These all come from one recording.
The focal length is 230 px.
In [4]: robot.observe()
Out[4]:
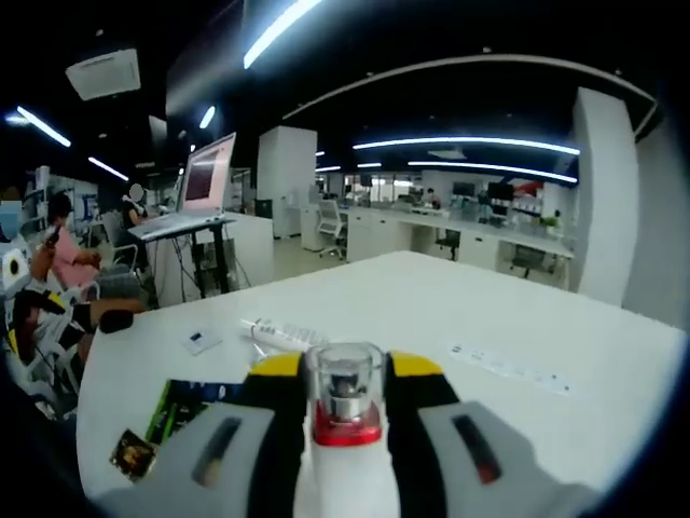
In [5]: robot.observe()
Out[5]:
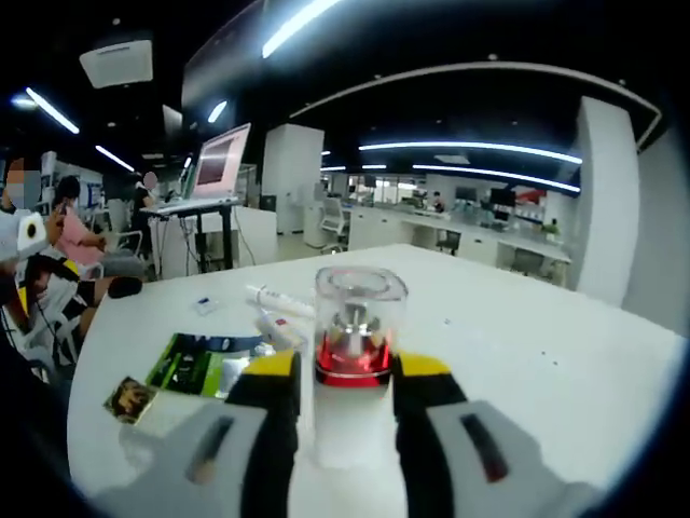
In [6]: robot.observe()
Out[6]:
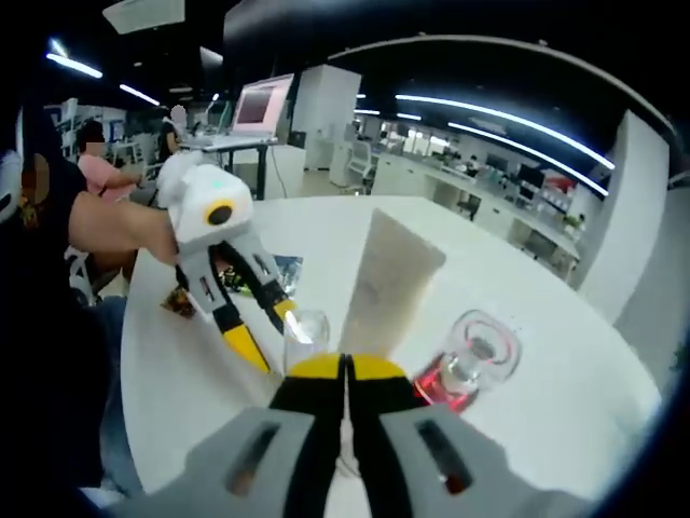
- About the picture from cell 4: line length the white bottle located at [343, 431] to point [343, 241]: 3.51 m
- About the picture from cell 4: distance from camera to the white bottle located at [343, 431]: 0.08 m
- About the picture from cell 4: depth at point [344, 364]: 0.09 m
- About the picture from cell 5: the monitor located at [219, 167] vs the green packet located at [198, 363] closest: the green packet
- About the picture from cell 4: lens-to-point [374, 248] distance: 2.83 m
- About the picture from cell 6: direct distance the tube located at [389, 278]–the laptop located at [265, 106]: 0.82 m
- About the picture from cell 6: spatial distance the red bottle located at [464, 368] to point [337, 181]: 4.03 m
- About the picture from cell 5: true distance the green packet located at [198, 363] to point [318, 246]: 3.65 m
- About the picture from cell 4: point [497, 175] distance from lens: 3.92 m
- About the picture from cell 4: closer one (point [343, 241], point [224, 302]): point [224, 302]
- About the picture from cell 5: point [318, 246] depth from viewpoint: 3.84 m
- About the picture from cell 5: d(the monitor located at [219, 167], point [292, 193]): 4.09 m
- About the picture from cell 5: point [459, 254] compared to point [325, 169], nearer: point [459, 254]
